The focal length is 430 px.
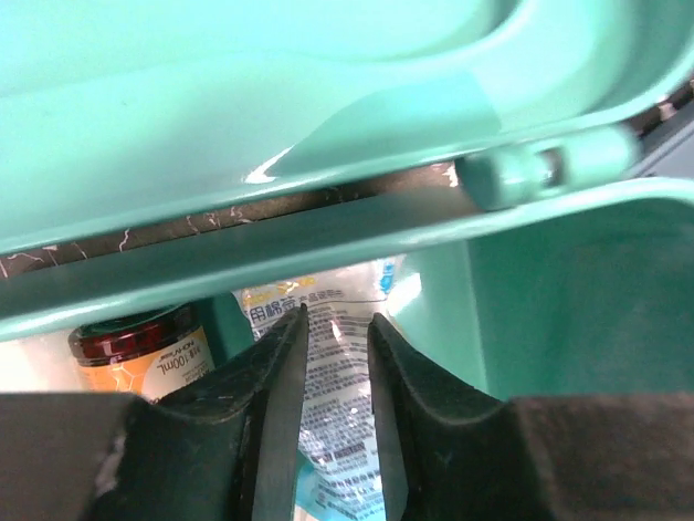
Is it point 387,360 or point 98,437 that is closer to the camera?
point 98,437

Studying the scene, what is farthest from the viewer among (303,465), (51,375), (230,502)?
(303,465)

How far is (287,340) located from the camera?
0.363 ft

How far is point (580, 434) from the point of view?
0.104 feet

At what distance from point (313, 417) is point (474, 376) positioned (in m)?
0.08

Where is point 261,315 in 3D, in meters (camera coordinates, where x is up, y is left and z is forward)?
(-0.019, 0.030, 0.153)

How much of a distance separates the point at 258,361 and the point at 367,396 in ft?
0.25

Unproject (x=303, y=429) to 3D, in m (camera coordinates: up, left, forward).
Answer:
(-0.063, 0.016, 0.161)

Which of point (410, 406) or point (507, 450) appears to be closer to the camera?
point (507, 450)

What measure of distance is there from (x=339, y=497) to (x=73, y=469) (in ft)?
0.52

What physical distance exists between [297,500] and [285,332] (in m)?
0.10

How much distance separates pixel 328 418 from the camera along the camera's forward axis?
16.1 centimetres

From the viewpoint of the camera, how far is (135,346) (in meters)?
0.14

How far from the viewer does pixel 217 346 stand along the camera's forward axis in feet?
0.57

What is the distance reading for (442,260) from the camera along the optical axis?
0.18 m

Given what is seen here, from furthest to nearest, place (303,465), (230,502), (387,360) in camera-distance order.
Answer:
(303,465), (387,360), (230,502)

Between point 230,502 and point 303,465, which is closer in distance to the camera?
point 230,502

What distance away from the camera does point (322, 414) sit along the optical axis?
0.16 metres

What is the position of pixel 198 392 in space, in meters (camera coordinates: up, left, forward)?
(-0.023, 0.027, 0.076)

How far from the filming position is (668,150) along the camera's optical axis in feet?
0.59

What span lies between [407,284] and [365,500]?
8.6 centimetres

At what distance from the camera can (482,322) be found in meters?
0.19

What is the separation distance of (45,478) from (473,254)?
0.560 ft
